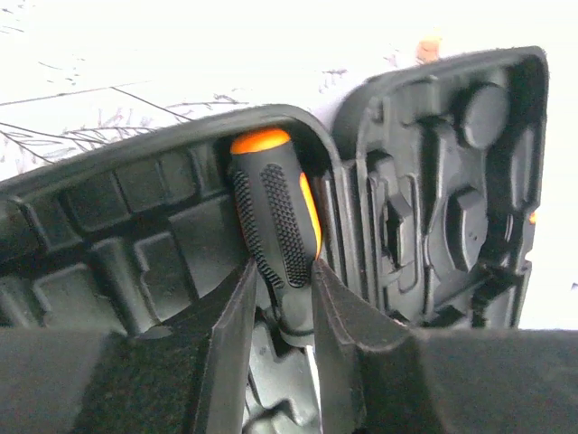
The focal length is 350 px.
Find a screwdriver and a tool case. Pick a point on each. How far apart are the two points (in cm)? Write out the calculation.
Screwdriver: at (275, 205), depth ~ 13.2 cm
Tool case: at (135, 298), depth ~ 12.2 cm
Offset in the image plane ~ 5.9 cm
Depth offset = 13.2 - 12.2 = 1.0 cm
Straight-line distance = sqrt(offset in the image plane**2 + depth offset**2) = sqrt(5.9**2 + 1.0**2) = 6.0 cm
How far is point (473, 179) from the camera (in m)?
0.222
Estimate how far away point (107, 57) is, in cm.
11.3
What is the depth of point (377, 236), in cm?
16.8
